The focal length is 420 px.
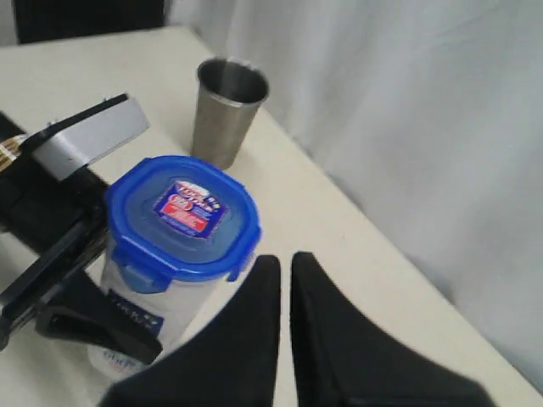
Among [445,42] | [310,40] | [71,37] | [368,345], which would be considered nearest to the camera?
[368,345]

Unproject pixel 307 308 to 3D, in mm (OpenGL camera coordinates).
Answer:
(8, -25, -85)

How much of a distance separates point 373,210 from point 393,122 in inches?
5.29

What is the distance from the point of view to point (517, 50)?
38.9cm

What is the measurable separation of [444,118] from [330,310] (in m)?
0.437

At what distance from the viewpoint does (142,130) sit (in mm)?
249

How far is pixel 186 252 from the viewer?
0.215 m

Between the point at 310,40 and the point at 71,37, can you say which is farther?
the point at 71,37

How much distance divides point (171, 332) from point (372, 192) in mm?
379

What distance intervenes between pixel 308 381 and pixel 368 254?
1.611 feet

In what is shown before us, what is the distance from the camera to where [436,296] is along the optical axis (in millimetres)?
543

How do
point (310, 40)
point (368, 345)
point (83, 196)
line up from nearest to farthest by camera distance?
point (368, 345)
point (83, 196)
point (310, 40)

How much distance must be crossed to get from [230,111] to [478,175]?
0.285 m

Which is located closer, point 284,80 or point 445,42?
point 445,42

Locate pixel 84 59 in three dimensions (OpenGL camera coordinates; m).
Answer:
(-0.273, 0.186, -0.619)

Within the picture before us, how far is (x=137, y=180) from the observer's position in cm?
23.1

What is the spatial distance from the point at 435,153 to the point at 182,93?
37.3 centimetres

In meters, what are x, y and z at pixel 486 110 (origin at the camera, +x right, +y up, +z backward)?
(0.221, 0.078, -0.433)

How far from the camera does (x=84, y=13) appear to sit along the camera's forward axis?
0.671m

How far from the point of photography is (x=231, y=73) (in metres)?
0.522

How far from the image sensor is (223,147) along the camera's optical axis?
52.4 cm

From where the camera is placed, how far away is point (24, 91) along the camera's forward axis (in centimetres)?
54.4
